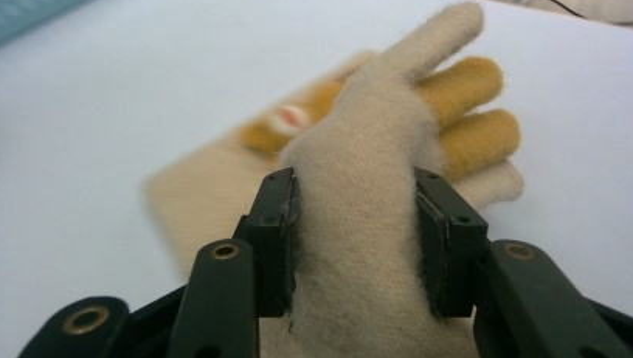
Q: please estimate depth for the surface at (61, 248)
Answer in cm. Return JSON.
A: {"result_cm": 19.0}
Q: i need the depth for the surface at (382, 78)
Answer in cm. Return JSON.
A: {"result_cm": 10.4}
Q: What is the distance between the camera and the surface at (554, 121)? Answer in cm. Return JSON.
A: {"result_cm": 20.1}
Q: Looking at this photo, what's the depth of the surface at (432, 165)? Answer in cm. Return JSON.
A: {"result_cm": 11.1}
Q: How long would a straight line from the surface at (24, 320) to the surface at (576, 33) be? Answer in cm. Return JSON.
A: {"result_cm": 38.8}
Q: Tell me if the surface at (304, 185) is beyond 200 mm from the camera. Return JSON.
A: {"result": false}
